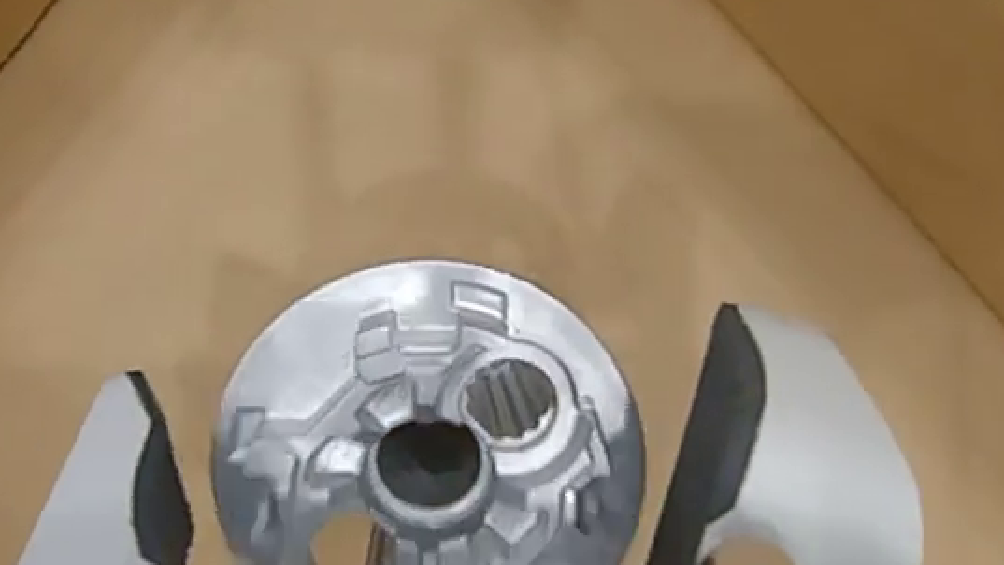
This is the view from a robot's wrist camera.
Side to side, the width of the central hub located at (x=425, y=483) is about 0.014 metres.
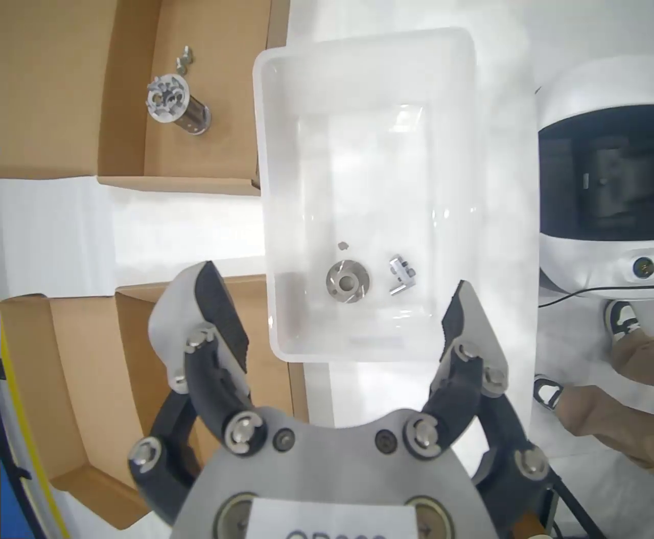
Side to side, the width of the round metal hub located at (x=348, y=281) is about 0.056 metres.
